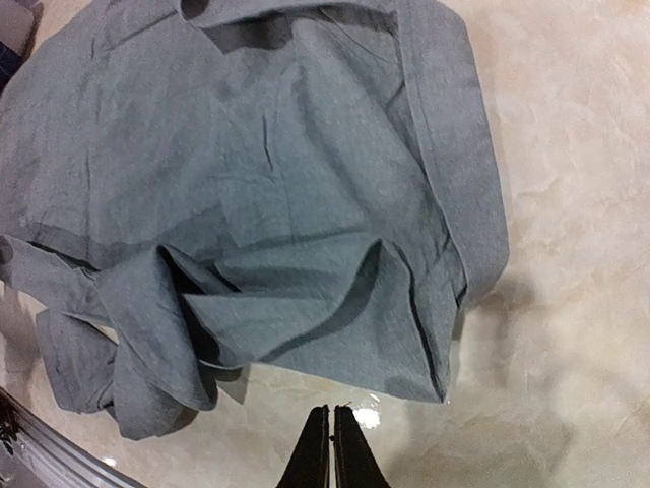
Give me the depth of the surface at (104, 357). Approx. 24.9 centimeters
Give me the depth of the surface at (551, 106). Approx. 15.6 centimeters
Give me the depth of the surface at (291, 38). Approx. 18.0 centimeters
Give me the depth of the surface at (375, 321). Approx. 14.5 centimeters
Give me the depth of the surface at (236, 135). Approx. 19.5 centimeters
